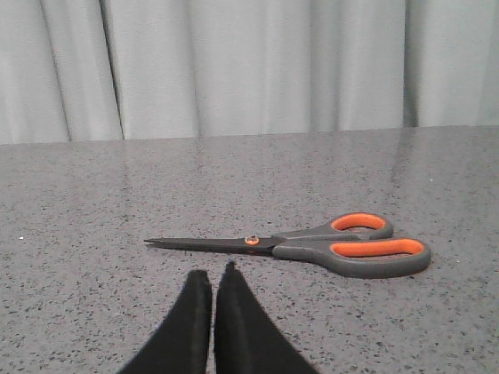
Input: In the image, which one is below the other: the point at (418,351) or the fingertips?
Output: the point at (418,351)
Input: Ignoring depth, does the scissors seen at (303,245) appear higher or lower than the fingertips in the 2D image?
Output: higher
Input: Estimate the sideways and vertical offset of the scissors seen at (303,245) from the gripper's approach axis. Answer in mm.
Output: 65 mm right, then 82 mm down
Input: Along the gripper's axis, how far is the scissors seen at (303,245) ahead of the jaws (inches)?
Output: 7 in
